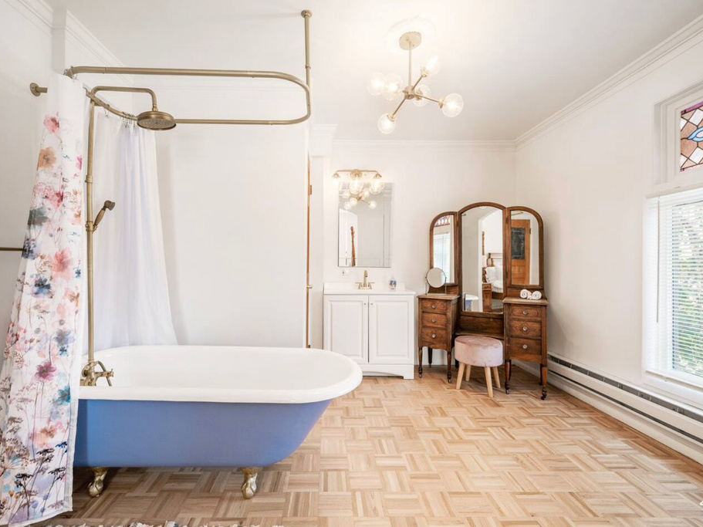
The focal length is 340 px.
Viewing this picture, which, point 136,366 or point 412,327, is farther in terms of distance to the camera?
point 412,327

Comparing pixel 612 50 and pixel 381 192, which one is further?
pixel 381 192

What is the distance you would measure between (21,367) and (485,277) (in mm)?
3618

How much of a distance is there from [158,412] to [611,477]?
2397 mm

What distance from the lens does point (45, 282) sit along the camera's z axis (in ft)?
4.73

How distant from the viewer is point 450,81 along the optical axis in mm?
2624

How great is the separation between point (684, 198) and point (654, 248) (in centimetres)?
36

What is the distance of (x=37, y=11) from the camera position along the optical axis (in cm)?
174

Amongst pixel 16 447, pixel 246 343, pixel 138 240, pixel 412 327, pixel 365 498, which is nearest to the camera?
pixel 16 447

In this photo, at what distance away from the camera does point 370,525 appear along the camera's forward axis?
61.1 inches

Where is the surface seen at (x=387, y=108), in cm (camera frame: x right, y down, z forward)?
(32, -139, 311)

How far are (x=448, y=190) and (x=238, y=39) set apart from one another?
2.75 meters

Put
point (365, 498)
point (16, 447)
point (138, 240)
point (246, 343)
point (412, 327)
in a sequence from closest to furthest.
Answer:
1. point (16, 447)
2. point (365, 498)
3. point (138, 240)
4. point (246, 343)
5. point (412, 327)

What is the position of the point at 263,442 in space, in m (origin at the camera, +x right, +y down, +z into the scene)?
(-0.42, 0.85, 1.62)

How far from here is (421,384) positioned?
3402mm

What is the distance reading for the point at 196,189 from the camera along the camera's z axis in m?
2.47

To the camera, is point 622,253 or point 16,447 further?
point 622,253

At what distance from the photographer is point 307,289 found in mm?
3024

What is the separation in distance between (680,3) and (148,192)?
315 cm

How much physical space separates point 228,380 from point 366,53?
2275 mm

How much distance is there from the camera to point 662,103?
2392 mm

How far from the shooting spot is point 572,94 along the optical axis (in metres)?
2.94

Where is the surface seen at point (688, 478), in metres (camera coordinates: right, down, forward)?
(1.84, 1.17, 1.96)
